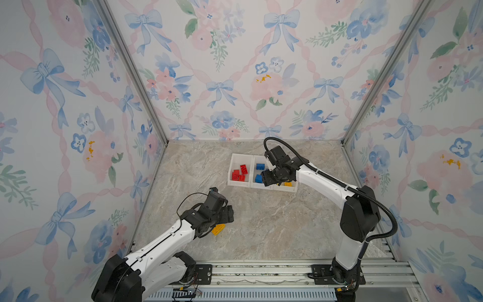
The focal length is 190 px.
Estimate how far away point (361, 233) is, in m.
0.481
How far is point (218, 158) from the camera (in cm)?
114.1
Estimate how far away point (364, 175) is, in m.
1.078
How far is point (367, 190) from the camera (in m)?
0.497
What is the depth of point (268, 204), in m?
0.958
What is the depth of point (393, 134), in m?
0.866
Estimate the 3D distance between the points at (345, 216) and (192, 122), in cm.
96.7
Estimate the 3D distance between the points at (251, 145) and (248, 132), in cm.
8.5
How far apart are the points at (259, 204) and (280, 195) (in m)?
0.121
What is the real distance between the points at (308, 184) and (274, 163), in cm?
16.0
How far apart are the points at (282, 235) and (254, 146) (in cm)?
56.5
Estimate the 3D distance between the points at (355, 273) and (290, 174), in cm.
50.9
